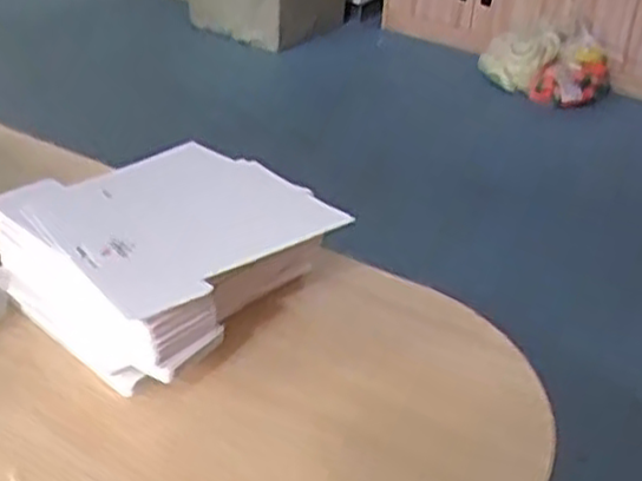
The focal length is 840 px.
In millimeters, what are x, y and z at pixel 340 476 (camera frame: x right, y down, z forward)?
(11, 138, 487)

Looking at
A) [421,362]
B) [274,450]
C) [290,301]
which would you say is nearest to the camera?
[274,450]

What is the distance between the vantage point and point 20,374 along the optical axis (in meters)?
0.545

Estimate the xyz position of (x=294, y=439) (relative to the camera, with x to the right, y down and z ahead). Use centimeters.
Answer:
(-1.6, 11.9, 50.1)

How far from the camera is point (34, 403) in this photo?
519mm

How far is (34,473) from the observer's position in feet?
1.556

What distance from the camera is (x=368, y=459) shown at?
0.495 meters

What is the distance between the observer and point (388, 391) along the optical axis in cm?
53.4

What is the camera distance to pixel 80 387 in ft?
1.760

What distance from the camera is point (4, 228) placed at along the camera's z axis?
1.895 ft

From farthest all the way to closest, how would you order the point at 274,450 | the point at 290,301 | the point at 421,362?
1. the point at 290,301
2. the point at 421,362
3. the point at 274,450

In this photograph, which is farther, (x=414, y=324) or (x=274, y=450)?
(x=414, y=324)

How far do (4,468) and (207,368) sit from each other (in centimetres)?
13.7

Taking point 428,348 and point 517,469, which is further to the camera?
point 428,348

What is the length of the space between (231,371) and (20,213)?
181 millimetres

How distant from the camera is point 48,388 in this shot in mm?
532

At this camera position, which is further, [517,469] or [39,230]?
[39,230]

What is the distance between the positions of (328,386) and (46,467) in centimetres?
17.7

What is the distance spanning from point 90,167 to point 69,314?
11.56 inches

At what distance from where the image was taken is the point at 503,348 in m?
0.582

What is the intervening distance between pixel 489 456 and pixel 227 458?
15.7 centimetres

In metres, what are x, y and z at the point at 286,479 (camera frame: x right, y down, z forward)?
(-0.020, 0.138, 0.483)
